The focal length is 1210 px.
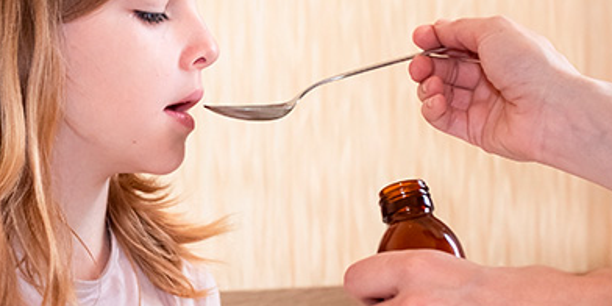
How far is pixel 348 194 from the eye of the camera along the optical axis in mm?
1862

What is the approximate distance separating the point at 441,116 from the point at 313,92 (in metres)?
0.63

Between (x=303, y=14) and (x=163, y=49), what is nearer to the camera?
(x=163, y=49)

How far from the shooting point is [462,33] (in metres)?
1.12

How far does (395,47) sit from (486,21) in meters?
0.81

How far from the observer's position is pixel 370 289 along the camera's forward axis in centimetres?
73

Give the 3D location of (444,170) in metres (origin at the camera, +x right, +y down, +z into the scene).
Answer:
(0.22, 0.03, 2.00)

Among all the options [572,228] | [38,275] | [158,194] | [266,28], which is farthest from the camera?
[572,228]

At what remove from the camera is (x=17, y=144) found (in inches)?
38.6

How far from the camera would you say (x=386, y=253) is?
0.74m

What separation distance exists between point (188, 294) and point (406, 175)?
0.85m

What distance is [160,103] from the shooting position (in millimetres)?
1037

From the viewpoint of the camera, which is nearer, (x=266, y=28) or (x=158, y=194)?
(x=158, y=194)

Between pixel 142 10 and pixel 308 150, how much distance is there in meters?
0.79

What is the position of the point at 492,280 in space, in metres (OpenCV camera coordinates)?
(0.11, 0.07, 0.71)

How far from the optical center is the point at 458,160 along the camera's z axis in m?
2.02

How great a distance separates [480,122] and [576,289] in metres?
0.46

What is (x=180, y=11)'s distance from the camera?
1.07 metres

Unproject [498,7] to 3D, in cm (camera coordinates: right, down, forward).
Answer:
(31, -24, 205)

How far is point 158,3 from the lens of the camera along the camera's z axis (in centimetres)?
105

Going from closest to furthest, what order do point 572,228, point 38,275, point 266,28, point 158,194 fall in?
point 38,275
point 158,194
point 266,28
point 572,228

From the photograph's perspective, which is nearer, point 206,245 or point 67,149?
point 67,149

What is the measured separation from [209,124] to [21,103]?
0.67 m
